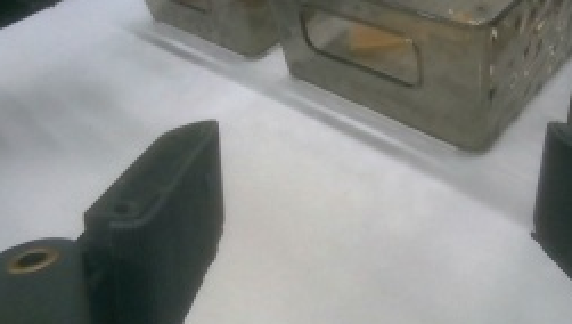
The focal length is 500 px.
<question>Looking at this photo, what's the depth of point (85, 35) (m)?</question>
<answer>0.455 metres.</answer>
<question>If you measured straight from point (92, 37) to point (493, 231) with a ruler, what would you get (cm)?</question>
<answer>37.7 centimetres.</answer>
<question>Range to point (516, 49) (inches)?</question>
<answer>8.7 inches.</answer>
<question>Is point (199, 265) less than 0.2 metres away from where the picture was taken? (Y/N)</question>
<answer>Y.</answer>
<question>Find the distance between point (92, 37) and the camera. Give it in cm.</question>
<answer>44.7 centimetres.</answer>
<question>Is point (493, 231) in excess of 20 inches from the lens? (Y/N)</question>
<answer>N.</answer>
